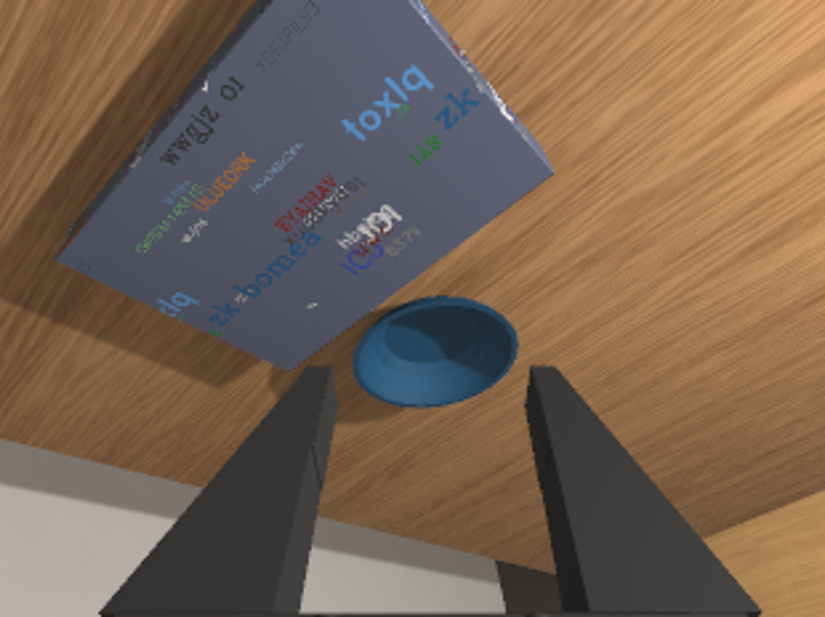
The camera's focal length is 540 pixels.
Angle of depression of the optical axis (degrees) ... 44
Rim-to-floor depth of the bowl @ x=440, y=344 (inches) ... 1
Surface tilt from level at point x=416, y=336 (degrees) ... 0
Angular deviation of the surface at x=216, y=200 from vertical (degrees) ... 90
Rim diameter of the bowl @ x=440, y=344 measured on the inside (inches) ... 4
